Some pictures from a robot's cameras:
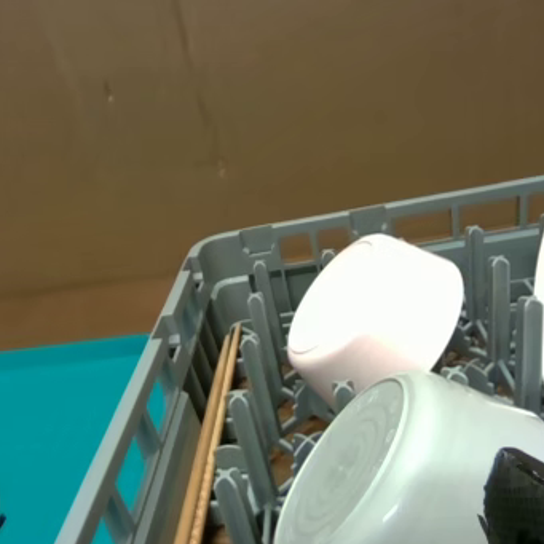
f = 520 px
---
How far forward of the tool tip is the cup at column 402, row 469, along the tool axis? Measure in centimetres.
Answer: 5.7 centimeters
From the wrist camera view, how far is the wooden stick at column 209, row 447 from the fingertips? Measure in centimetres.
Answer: 24.8 centimeters
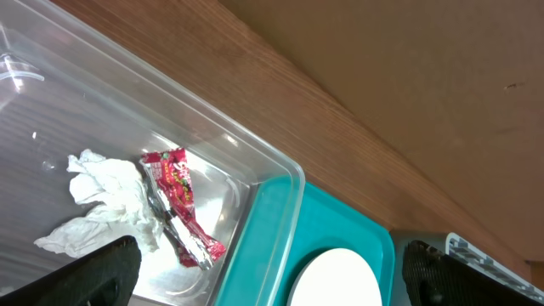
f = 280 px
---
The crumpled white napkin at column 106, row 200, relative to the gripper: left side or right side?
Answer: left
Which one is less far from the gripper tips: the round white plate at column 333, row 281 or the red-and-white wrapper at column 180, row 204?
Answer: the red-and-white wrapper
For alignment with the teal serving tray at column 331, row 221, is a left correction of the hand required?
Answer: no
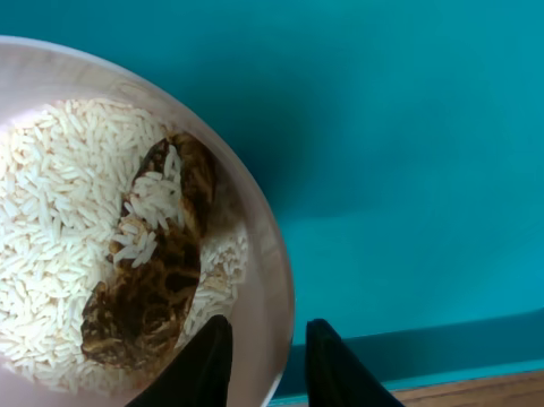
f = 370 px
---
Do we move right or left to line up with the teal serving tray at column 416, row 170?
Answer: right
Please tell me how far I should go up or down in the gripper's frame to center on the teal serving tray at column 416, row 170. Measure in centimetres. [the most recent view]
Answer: 2.7 centimeters up
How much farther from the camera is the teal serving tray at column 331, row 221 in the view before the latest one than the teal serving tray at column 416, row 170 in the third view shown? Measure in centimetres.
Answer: 31.5 centimeters
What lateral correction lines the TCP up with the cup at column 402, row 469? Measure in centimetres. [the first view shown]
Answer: 5.3 centimeters to the right
